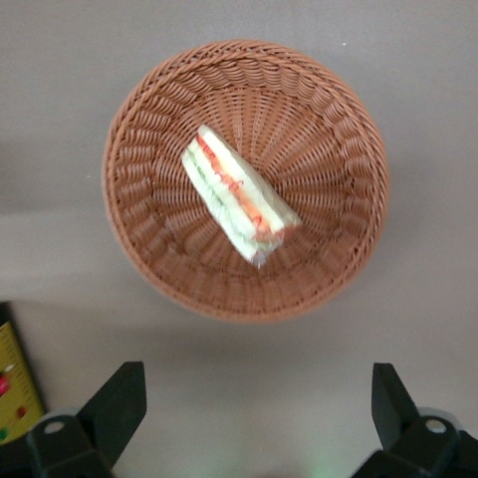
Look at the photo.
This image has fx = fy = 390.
1. Can I get the width of the basket? Round it. Use a full sentence.
From the image, the width of the basket is estimated at 11 inches.
2. Which of the basket and the sandwich is the camera farther from? Use a full sentence.
Between the sandwich and the basket, the one that lies farther from the camera is the basket.
